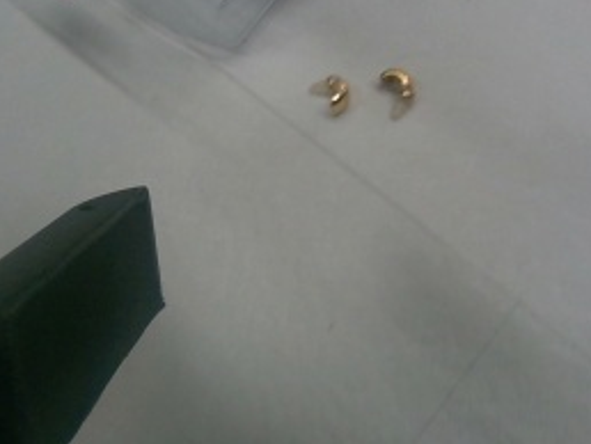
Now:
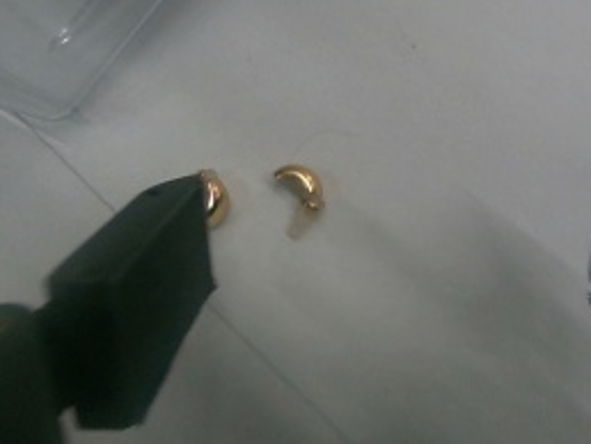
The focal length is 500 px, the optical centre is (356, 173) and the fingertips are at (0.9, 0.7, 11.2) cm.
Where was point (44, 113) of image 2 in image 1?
[216, 49]
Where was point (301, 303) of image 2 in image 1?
[403, 159]
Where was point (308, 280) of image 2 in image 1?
[406, 144]
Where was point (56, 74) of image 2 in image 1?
[222, 25]
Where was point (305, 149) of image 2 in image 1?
[399, 62]
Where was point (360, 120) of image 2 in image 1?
[436, 44]
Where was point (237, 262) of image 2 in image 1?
[356, 136]
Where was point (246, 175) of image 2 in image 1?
[359, 80]
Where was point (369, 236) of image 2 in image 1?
[448, 116]
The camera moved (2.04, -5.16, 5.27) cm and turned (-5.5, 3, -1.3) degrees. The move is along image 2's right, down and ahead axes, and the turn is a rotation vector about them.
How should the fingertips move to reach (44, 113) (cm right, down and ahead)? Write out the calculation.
Match in image 1: (216, 49)
Lens distortion: small
With the camera's turn undone = (216, 49) rotated by (5.5, -3, 1.3) degrees = (186, -10)
Disparity in x = 186 - 44 = 142 px
Pixels from centre = 186 - 356 = -170 px
Depth = (focal length × move right - pixels from centre × move ahead) / disparity = (500 × 2.04 - (-170) × 5.27) / 142 = (1020 - (-895.9)) / 142 = 1915.9 / 142 = 13.5 cm
Right of the camera = (x - centre x) × depth / focal length = (44 - 356) × 13.5 / 500 = -8.4 cm
Down from the camera = (y - centre y) × depth / focal length = (113 - 173) × 13.5 / 500 = -1.6 cm
From the fingertips = (right, down, depth) - fingertips = (-8.4, -1.6, 13.5) - (0.9, 0.7, 11.2) = (-9.3, -2.3, 2.3) cm
Is that point where the fingertips would close? no
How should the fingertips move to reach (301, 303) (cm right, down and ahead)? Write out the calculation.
Match in image 1: (403, 159)
Lens distortion: small
With the camera's turn undone = (403, 159) rotated by (5.5, -3, 1.3) degrees = (378, 112)
Disparity in y = 112 - 303 = -191 px
Pixels from centre = 112 - 173 = -61 px
Depth = (focal length × move down - pixels from centre × move ahead) / disparity = (500 × (-5.16) - (-61) × 5.27) / (-191) = (-2580 - (-321.47)) / (-191) = -2258.53 / (-191) = 11.8 cm
Right of the camera = (x - centre x) × depth / focal length = (301 - 356) × 11.8 / 500 = -1.3 cm
Down from the camera = (y - centre y) × depth / focal length = (303 - 173) × 11.8 / 500 = 3.1 cm
From the fingertips = (right, down, depth) - fingertips = (-1.3, 3.1, 11.8) - (0.9, 0.7, 11.2) = (-2.2, 2.4, 0.6) cm
Is that point where the fingertips would close? no
